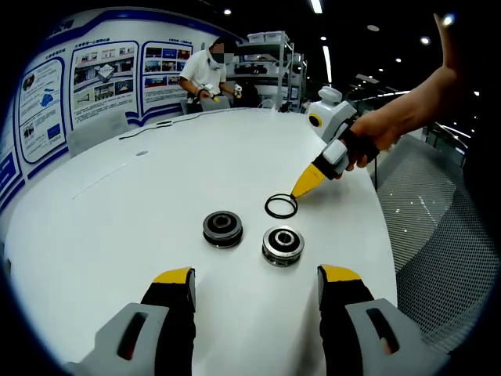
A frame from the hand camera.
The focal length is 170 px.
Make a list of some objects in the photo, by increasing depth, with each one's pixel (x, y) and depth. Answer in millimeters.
- silver metal bearing: [282, 246]; 147 mm
- dark grey metal bearing: [221, 229]; 164 mm
- grey mesh chair: [223, 103]; 1504 mm
- white plastic bin: [295, 79]; 2777 mm
- metal storage rack: [296, 101]; 3210 mm

